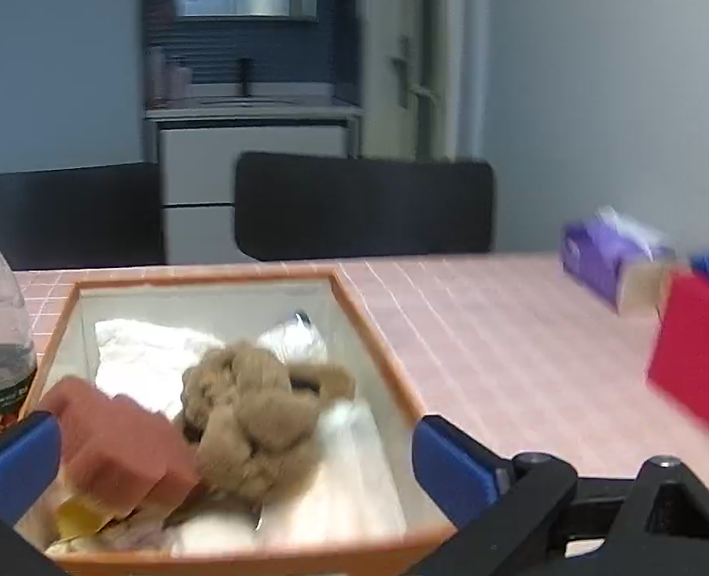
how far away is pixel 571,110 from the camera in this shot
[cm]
approx. 98.5 cm
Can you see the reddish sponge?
yes
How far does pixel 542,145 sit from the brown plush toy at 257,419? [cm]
approx. 94.4 cm
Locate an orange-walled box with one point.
378,347
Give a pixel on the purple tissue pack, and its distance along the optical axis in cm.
610,258, 76.1 cm
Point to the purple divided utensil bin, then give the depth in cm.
There isn't a purple divided utensil bin in this view.
